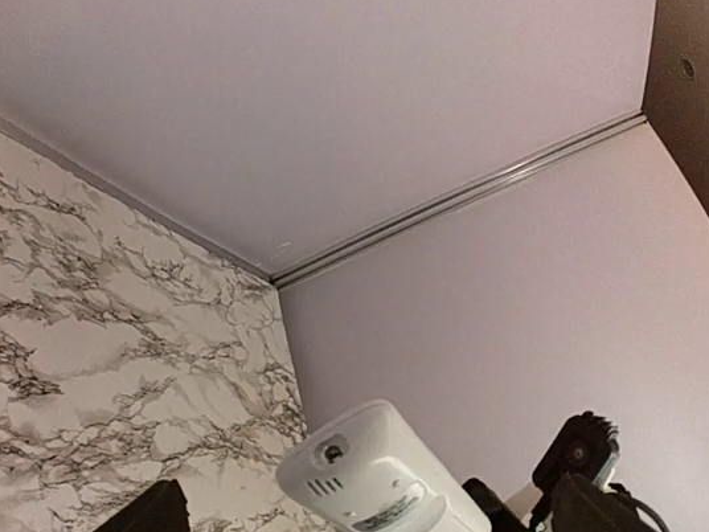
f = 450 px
(1) What depth would a depth sensor at the camera report for the remote control @ x=384, y=486? No need to be exact.
Solution: 13 cm
(2) Depth comparison between the spot at pixel x=122, y=254 and the spot at pixel x=491, y=410: which is farther?
Solution: The spot at pixel x=491, y=410
(3) How far does the camera sit from the spot at pixel x=531, y=351? No need to be exact.
Solution: 79 cm
(4) please estimate depth for the spot at pixel x=209, y=422
No need to be exact.
Solution: 63 cm
(5) Not the pixel distance, the real one: how far is the remote control @ x=384, y=486 from the spot at pixel x=209, y=422? No need to be exact.
Solution: 57 cm
(6) Tell me how far into the scene the spot at pixel x=515, y=491 sits, measured from the camera. No need to be exact.
Solution: 71 cm
(7) From where this photo was taken, how far away is the spot at pixel x=635, y=350? No need to be exact.
Solution: 71 cm
(8) Depth estimate for the spot at pixel x=476, y=469, please. No need to be exact.
Solution: 76 cm
